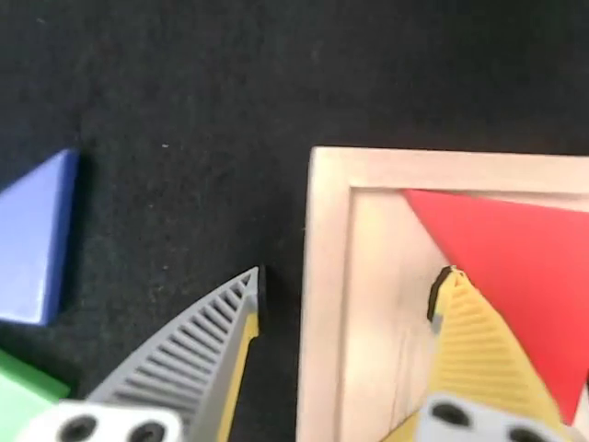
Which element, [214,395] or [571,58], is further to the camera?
[571,58]

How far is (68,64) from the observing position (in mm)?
104

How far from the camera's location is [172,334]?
95 mm

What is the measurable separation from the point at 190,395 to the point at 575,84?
12.4 centimetres

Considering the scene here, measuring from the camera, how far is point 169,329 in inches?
3.79

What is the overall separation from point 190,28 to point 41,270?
7.1 centimetres

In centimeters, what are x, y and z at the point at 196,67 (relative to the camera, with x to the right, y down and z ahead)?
(-2.3, -3.8, 10.7)

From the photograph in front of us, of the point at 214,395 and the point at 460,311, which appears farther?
the point at 460,311

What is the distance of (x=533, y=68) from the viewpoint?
114 millimetres

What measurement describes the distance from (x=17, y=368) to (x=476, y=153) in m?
0.14

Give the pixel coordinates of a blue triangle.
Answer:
[37,239]

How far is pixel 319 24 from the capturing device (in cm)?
10.9

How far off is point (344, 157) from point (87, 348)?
89 millimetres

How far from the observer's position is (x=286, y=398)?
0.416ft

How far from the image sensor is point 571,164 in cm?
11.7

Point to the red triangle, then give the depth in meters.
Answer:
(516, 267), 0.121 meters

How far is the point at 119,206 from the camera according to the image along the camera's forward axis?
0.11 meters

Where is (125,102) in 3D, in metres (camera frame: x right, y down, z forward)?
(-0.040, -0.029, 0.106)

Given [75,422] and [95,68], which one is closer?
[75,422]
